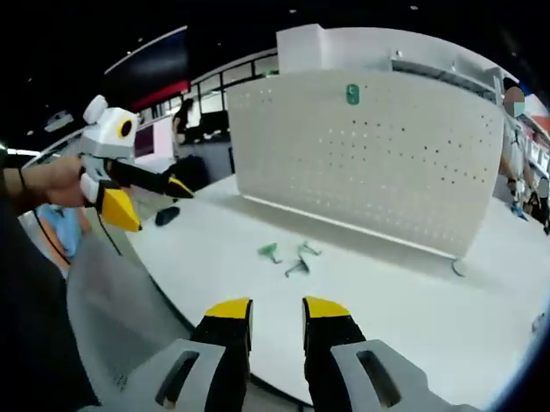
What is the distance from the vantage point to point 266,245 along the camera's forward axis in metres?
0.407

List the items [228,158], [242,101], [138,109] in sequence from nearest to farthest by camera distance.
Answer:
[242,101], [138,109], [228,158]

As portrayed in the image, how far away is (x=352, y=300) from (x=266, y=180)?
39.5 cm

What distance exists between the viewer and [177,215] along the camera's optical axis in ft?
1.830

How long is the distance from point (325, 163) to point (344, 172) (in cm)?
4.8

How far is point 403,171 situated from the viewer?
306mm

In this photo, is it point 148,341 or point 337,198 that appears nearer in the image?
point 148,341

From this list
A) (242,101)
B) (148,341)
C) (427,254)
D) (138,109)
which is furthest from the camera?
(138,109)

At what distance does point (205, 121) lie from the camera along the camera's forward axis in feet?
8.884

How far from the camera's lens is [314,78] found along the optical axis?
0.326 m

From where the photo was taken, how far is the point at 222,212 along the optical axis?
0.557m

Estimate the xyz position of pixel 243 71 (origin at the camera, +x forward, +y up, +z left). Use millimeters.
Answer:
(3388, 3096, 725)

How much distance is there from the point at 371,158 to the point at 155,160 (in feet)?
3.050

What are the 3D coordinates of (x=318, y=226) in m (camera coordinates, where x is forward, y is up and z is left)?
(0.458, -0.051, -0.111)

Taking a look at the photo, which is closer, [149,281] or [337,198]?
[149,281]

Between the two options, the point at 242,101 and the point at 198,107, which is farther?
the point at 198,107

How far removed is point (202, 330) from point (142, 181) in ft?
0.769

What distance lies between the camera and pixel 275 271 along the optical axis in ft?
1.106

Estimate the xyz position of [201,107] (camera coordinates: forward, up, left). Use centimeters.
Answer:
(459.1, 292.0, 215.5)

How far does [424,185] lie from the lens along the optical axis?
28.5 cm

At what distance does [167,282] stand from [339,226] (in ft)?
1.379

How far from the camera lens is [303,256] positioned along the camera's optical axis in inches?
14.47

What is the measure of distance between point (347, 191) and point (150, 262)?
49.9cm
